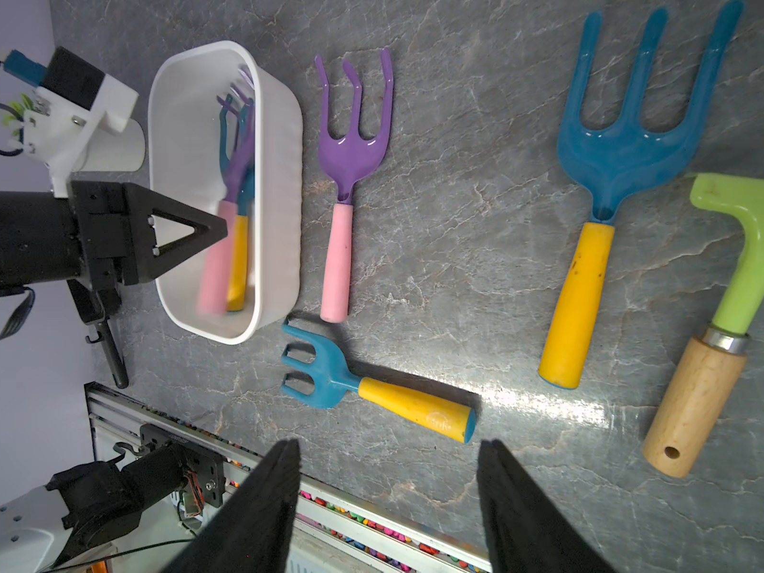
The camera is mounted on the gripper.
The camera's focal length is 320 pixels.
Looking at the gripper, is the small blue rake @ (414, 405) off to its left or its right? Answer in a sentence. From the hand's current position, the small blue rake @ (414, 405) is to the right.
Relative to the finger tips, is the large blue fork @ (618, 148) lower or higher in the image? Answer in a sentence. The large blue fork @ (618, 148) is higher in the image.
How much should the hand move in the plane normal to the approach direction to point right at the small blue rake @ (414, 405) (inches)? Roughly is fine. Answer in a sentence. In the end effector's frame, pointing the fingers straight at the small blue rake @ (414, 405) calls for a shift of 1 in to the right and 5 in down.
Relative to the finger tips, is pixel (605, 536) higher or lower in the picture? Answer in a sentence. In the picture, pixel (605, 536) appears lower than the finger tips.
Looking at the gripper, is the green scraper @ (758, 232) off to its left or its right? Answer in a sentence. From the hand's current position, the green scraper @ (758, 232) is to the right.
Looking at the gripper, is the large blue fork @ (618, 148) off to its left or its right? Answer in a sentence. From the hand's current position, the large blue fork @ (618, 148) is to the right.
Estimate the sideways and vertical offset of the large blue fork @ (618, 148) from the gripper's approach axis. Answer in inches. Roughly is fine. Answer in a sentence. The alignment correction needed for the large blue fork @ (618, 148) in the gripper's own frame is 6 in to the right and 3 in up.
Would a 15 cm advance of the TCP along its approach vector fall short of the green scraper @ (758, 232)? nope
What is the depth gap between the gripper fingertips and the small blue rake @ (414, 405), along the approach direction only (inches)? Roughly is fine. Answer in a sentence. The fingertips would come level with the small blue rake @ (414, 405) after a forward move of 5 in.
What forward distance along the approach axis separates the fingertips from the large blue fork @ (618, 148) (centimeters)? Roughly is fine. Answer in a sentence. The forward distance from the fingertips along the gripper's pointing direction to the large blue fork @ (618, 148) is 15 cm.
